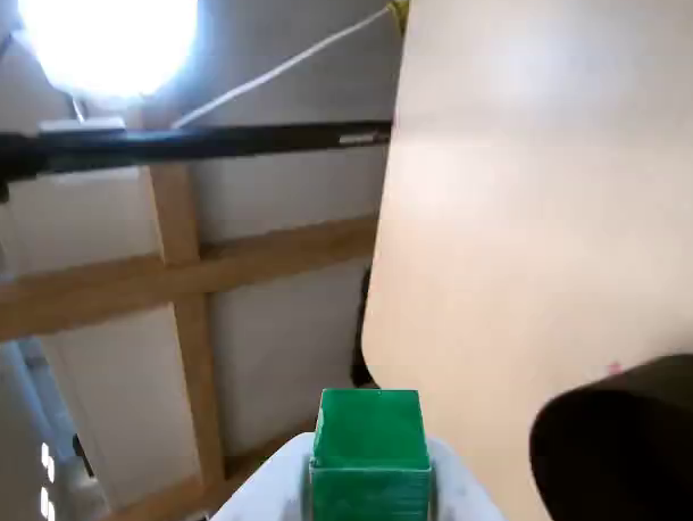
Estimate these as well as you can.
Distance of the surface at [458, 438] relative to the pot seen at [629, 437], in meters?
~0.166 meters.
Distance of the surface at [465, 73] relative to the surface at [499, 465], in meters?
~0.334 meters.
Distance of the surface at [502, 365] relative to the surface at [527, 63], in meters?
~0.224 meters.
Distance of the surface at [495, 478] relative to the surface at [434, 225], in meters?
~0.239 meters.
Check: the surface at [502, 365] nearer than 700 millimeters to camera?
Yes.
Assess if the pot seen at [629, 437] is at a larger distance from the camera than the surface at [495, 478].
No.
